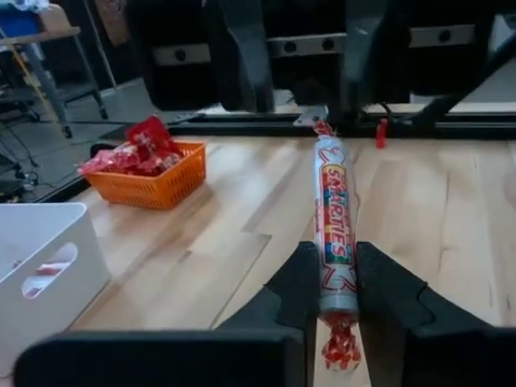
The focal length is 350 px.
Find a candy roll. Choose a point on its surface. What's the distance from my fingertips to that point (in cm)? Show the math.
Where the fingertips would meet: pixel (334, 257), depth ~ 11.0 cm
Candy roll: pixel (332, 219), depth ~ 10.7 cm
Forward = object depth - fingertip depth = 10.7 - 11.0 = -0.3 cm
Right of the fingertips ~ -0.1 cm
Down from the fingertips ~ -1.2 cm
Straight-line distance = sqrt(forward**2 + right**2 + down**2) = sqrt((-0.3)**2 + (-0.1)**2 + (-1.2)**2) = 1.2 cm
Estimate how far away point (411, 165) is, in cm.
49.5
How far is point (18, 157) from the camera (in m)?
3.219
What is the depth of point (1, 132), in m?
3.780
